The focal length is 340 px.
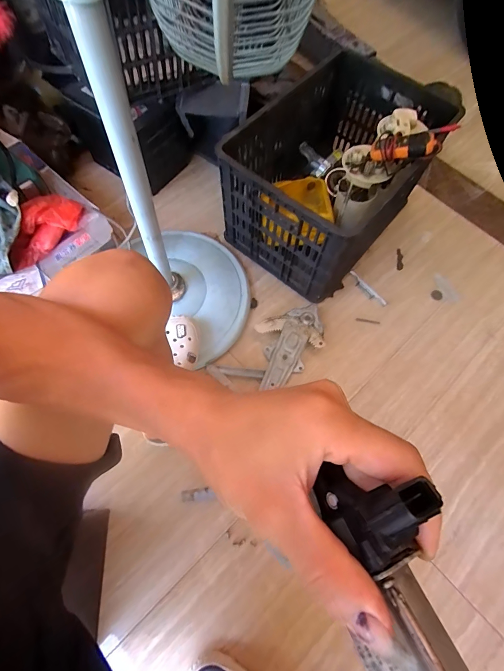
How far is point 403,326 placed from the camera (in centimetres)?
82.7

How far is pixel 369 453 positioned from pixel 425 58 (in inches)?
62.87

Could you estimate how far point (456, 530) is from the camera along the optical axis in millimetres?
668

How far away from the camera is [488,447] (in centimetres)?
72.9

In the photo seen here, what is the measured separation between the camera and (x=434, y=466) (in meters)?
0.714

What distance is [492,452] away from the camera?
724 mm

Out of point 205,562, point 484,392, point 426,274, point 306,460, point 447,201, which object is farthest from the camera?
point 447,201

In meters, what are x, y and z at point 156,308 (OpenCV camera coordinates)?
(-0.088, -0.025, 0.310)

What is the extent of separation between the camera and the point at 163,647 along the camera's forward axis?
0.586 metres

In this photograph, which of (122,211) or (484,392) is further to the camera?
(122,211)

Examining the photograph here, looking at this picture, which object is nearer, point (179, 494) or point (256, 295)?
point (179, 494)

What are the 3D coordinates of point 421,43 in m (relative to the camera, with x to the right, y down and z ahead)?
(0.638, -1.099, 1.268)

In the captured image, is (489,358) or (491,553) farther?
(489,358)

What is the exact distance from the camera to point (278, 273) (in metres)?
0.859

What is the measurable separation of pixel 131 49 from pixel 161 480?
0.874 m

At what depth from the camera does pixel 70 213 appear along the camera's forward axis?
0.735 meters

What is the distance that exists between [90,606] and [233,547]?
269mm

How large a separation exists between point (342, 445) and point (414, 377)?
2.379 ft

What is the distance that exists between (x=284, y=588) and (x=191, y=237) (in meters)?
0.788

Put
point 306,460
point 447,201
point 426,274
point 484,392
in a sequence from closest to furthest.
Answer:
point 306,460
point 484,392
point 426,274
point 447,201

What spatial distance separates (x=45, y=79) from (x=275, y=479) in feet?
3.718

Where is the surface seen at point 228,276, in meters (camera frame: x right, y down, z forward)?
(-0.059, -0.147, 0.834)

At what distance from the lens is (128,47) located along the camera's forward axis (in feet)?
2.201
